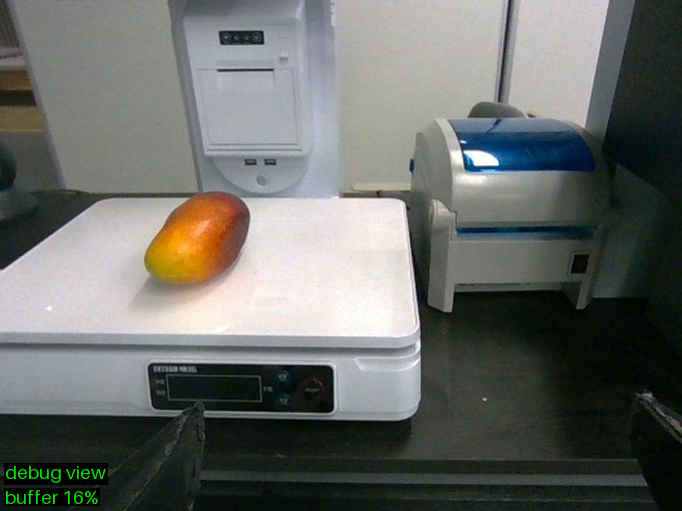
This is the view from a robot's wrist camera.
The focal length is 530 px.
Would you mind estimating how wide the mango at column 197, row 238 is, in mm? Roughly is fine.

about 61 mm

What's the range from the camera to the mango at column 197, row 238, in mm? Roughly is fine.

about 396 mm

